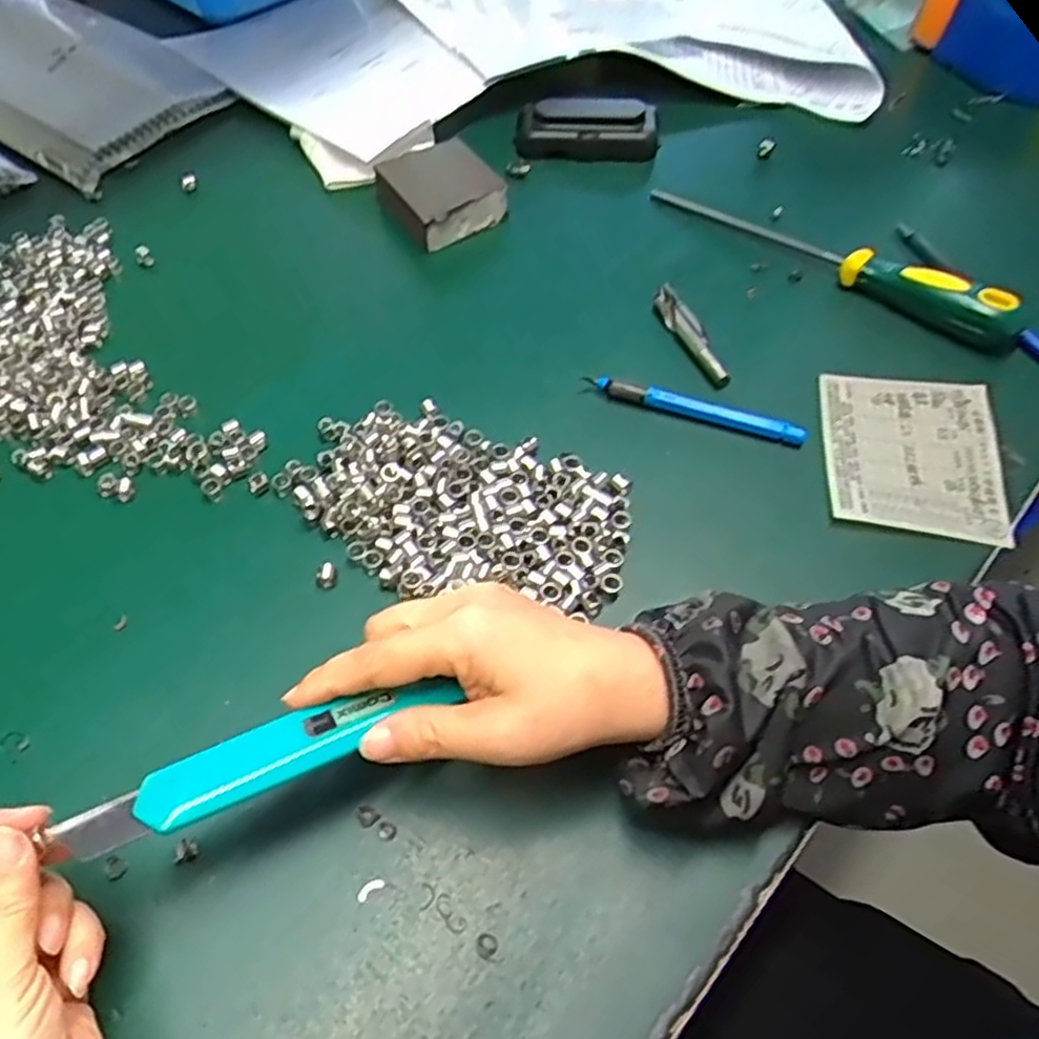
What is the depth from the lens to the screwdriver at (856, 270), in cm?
49.6
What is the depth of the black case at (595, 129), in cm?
56.8
